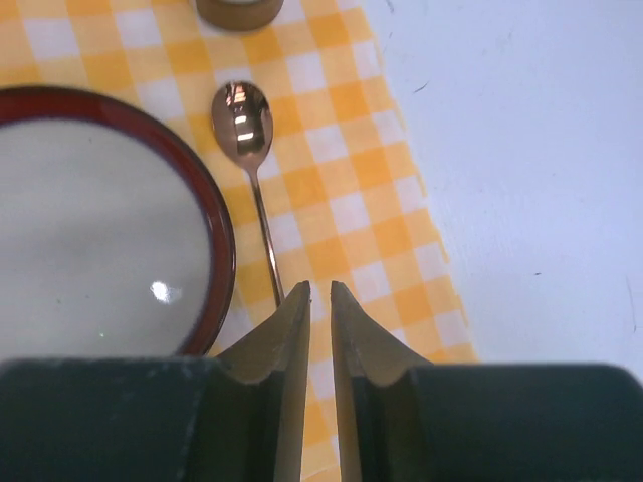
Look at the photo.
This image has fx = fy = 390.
what depth is point (545, 23) at
A. 325 mm B. 467 mm
A
distance camera point (305, 60)
A. 126 mm B. 275 mm
B
Tell me the distance between the camera and point (95, 254).
A. 235 mm B. 481 mm
A
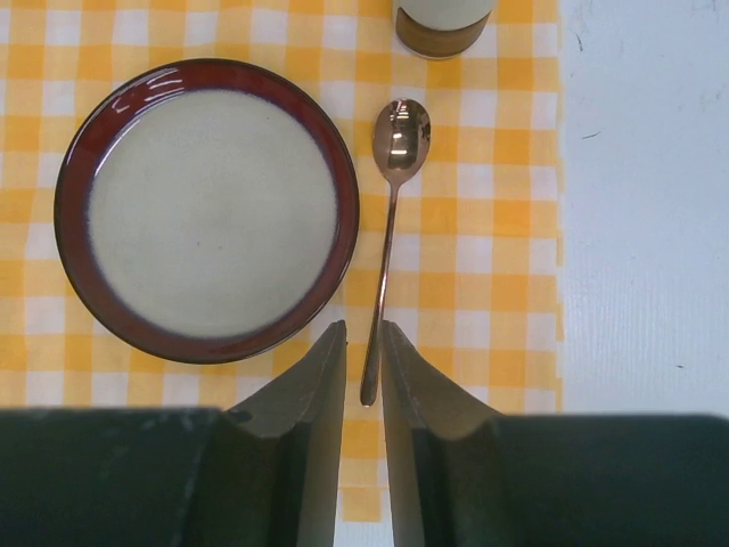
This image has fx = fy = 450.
what depth is point (707, 80) at
A. 315 mm B. 178 mm
A
distance camera point (423, 471)
A. 48 mm B. 34 mm
A
Tell me the distance between the camera and point (412, 220).
A. 309 mm B. 459 mm C. 209 mm D. 141 mm
A
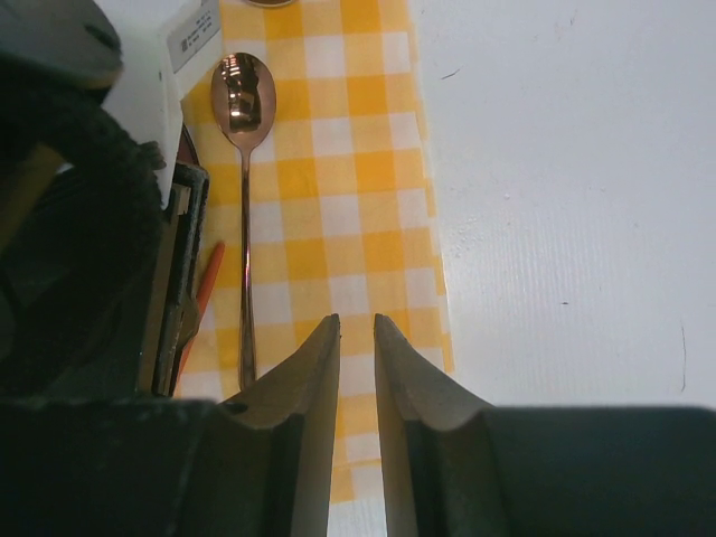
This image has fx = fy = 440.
what depth is point (575, 124) at
A. 152 mm B. 299 mm
B
distance camera point (605, 112)
A. 547 mm B. 301 mm C. 166 mm
B
Tell me the distance between the camera and point (657, 206).
A. 586 mm B. 159 mm C. 305 mm
C
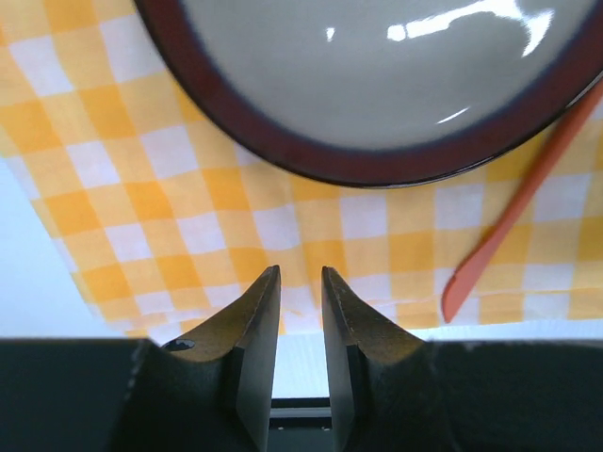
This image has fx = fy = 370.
what depth is point (358, 142) at
A. 175 mm B. 375 mm
A
distance camera point (417, 287)
A. 217 mm B. 104 mm
A
Tell me the distance between the camera and point (567, 99).
A. 300 mm B. 145 mm
B
